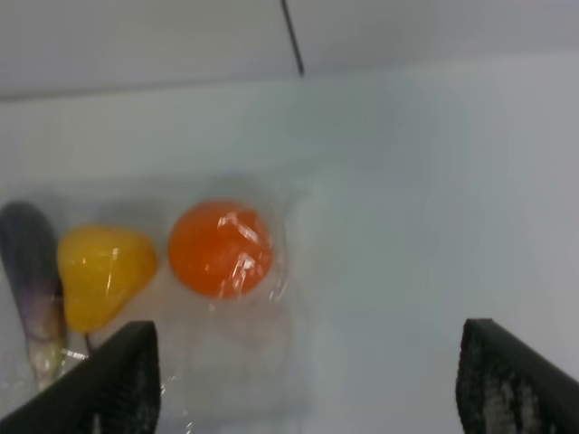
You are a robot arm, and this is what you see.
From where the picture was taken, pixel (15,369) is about 422 mm away.
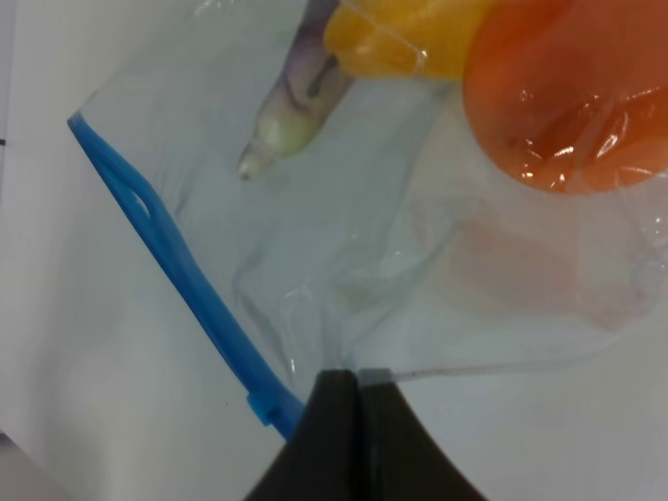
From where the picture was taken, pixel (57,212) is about 525 mm away.
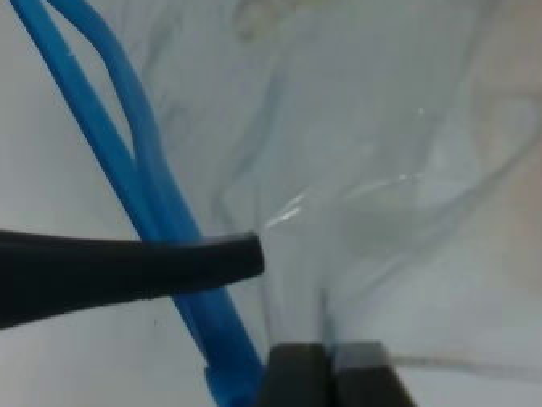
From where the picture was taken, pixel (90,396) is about 444 mm away.
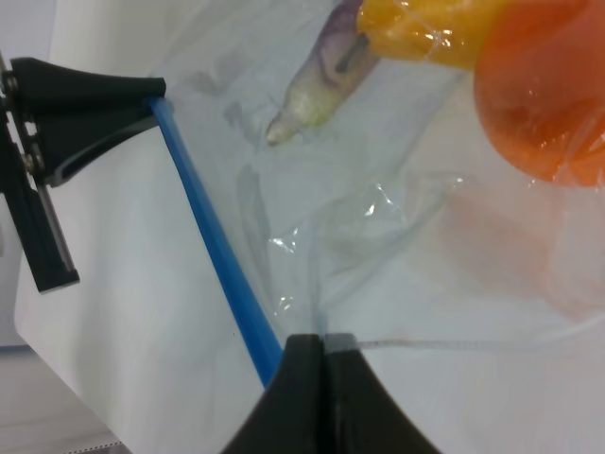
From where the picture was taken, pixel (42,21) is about 605 mm away.
